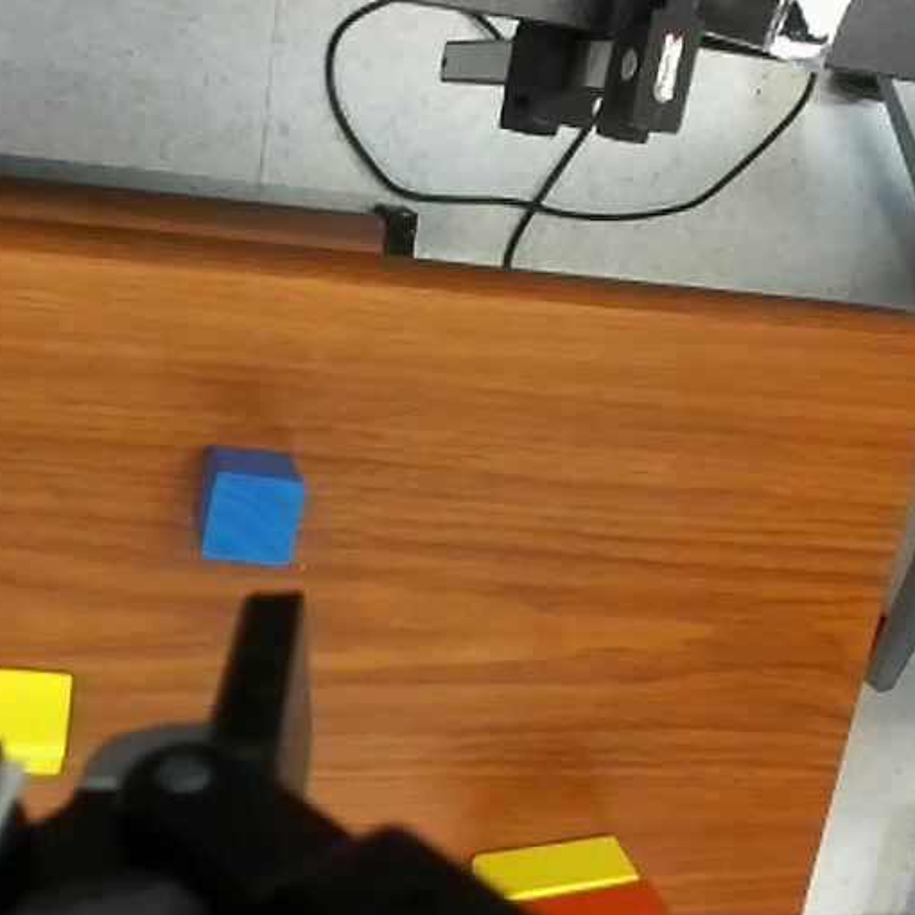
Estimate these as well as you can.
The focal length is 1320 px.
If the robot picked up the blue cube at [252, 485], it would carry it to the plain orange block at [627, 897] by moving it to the right in the frame.
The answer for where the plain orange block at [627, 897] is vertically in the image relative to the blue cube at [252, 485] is down.
